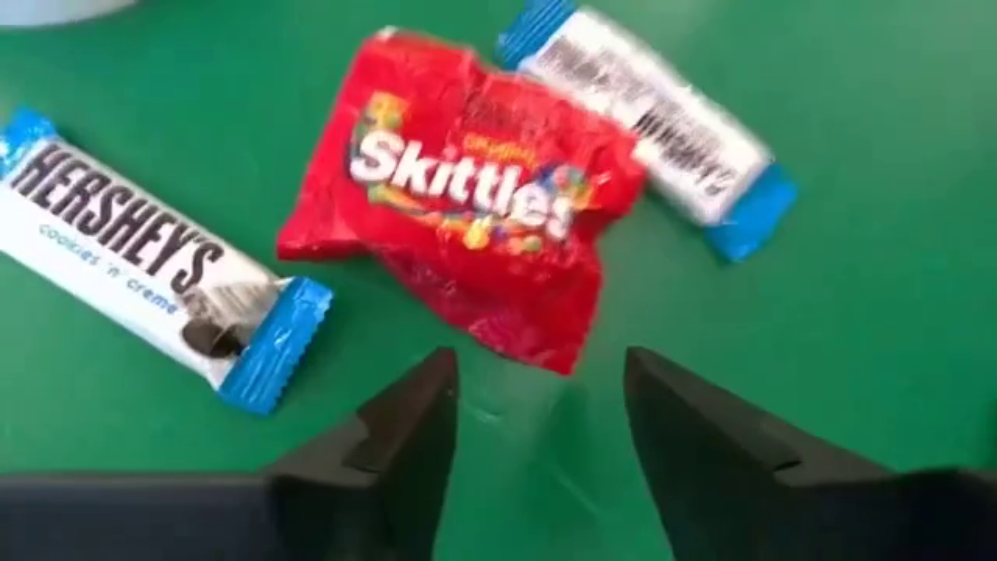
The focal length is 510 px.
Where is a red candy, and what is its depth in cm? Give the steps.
Position in the image: (472, 179)
Opposite edges: (324, 131), (594, 250)
Size in pixels = sqrt((594 - 324)**2 + (250 - 131)**2) = 295 px
Actual size ~ 7.2 cm
Distance from the camera = focal length * actual size / size in pixels = 510 * 7.2 / 295 = 12.4 cm
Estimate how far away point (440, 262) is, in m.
0.116
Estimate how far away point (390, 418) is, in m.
0.072
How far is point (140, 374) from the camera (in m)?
0.118
